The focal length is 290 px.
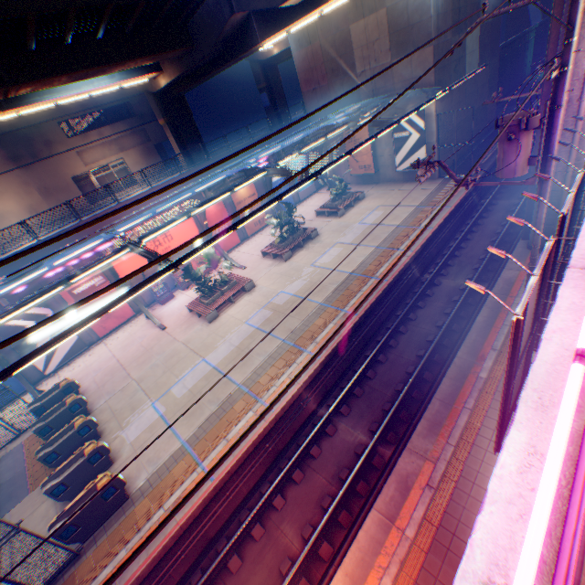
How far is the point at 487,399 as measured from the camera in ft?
30.6

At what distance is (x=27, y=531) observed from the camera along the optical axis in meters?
8.22

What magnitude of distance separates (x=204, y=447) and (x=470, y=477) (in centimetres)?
882

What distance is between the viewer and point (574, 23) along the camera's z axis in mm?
6539

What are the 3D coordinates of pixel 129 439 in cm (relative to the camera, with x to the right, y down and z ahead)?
(-700, 629, 1255)

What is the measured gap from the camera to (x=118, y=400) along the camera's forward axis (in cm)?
1473

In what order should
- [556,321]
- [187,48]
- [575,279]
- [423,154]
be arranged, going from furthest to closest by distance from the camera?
[423,154] > [187,48] > [575,279] > [556,321]

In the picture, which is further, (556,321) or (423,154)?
(423,154)

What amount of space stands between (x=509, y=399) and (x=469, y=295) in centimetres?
946

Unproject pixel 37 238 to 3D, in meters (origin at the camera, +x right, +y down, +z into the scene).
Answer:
(-14.86, -3.18, 17.08)

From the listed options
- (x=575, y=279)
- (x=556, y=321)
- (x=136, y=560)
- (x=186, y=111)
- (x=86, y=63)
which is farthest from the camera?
(x=186, y=111)

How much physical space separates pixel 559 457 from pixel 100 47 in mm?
24295

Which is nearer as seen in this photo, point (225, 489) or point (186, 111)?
point (225, 489)

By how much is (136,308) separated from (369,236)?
17.5 meters

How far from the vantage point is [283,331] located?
15070mm

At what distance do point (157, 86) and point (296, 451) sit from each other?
30.0 m

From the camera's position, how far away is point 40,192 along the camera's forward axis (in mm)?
31719

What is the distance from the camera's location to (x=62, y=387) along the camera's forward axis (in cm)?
1511

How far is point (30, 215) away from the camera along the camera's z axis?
103 feet

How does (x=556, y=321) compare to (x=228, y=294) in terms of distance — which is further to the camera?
(x=228, y=294)

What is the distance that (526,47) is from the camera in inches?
1642

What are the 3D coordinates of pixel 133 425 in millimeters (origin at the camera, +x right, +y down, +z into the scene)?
(-7099, 5954, 13094)

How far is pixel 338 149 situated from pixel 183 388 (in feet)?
85.1
